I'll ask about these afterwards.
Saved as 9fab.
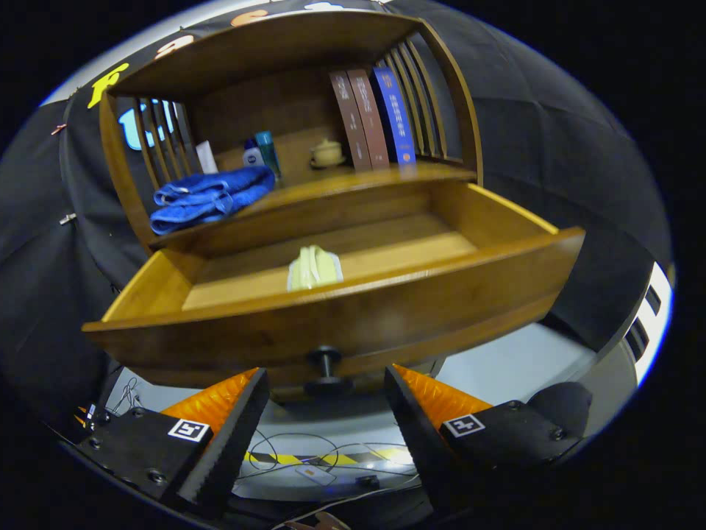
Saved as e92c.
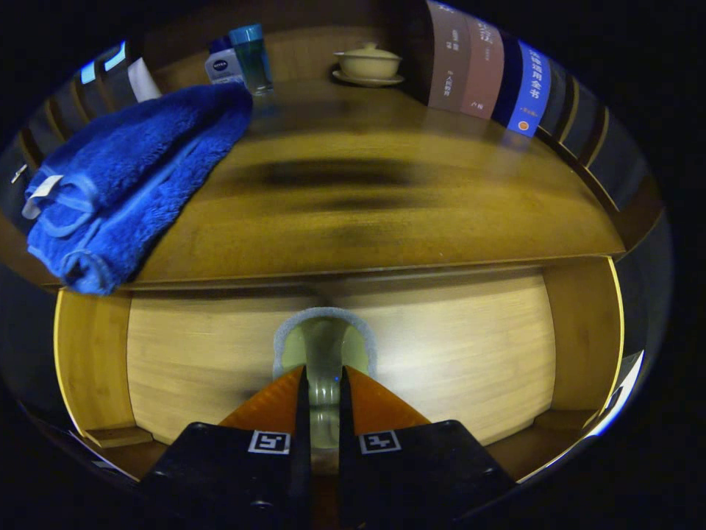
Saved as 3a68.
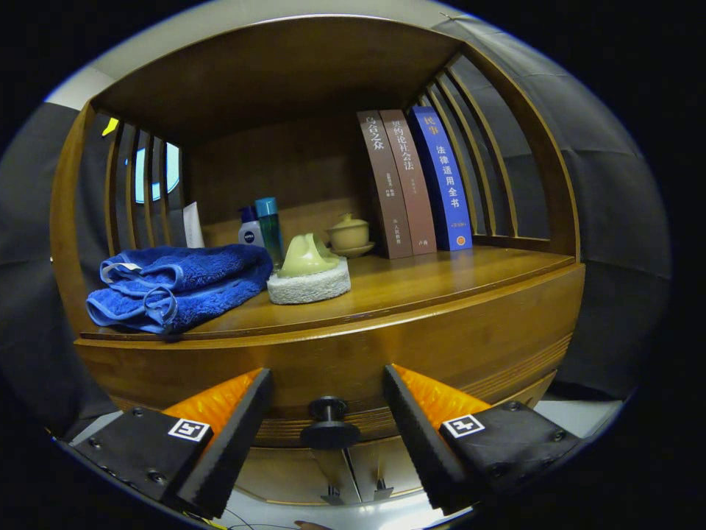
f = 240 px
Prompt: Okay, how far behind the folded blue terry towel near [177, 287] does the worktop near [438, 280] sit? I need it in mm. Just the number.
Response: 40

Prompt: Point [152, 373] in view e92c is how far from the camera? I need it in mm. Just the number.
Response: 158

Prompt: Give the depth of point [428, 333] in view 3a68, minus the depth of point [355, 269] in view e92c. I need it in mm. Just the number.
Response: 44

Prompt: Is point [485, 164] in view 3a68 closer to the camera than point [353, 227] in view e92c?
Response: No

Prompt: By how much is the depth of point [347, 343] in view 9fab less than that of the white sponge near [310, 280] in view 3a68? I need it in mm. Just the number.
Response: 25

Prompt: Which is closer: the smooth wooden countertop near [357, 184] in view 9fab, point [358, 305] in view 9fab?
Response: point [358, 305] in view 9fab

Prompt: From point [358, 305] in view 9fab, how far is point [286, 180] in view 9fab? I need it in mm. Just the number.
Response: 431

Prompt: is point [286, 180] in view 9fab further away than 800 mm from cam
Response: No

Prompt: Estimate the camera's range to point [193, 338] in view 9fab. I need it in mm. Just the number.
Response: 137

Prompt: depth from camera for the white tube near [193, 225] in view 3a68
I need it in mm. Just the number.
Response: 365

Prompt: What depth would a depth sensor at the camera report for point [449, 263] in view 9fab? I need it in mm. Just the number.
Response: 144

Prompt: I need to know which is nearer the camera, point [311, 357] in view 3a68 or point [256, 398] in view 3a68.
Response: point [256, 398] in view 3a68

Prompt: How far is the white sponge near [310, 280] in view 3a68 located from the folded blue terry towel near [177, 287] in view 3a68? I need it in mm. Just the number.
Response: 109

